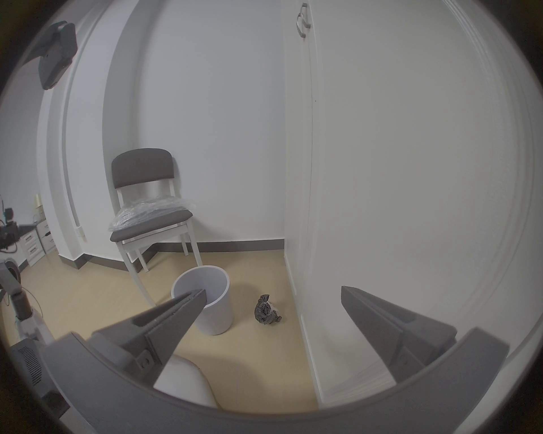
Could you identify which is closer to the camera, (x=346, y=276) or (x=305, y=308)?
(x=346, y=276)

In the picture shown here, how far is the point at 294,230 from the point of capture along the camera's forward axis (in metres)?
0.557

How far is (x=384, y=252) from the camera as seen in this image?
0.126 metres

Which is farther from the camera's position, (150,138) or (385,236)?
(150,138)

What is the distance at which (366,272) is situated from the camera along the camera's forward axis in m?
0.153

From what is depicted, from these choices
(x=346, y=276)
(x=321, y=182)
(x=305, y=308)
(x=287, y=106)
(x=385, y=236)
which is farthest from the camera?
(x=287, y=106)

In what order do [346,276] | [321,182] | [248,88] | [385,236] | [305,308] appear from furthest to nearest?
[248,88]
[305,308]
[321,182]
[346,276]
[385,236]

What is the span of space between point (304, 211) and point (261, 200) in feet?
1.939

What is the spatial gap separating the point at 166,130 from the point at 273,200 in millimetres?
869

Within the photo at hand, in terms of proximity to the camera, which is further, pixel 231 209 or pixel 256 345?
pixel 231 209

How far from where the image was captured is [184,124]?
0.741 meters

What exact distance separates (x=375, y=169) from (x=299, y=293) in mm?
496

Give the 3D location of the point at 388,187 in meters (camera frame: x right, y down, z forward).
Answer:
(0.117, -0.030, 0.118)

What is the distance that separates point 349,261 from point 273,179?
31.80 inches

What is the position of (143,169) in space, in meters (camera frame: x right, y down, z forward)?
(-0.756, -0.290, 0.669)

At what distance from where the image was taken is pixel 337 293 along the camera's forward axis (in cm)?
22.4

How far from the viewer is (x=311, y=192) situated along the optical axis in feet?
1.141

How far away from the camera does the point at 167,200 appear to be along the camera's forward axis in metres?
0.684

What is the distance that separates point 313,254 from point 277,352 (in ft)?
1.485

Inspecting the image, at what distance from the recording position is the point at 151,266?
0.875m

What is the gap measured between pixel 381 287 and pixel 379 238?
0.177 ft

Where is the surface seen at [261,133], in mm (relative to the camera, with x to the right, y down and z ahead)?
(-56, -522, 811)

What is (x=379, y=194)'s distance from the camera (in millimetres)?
132
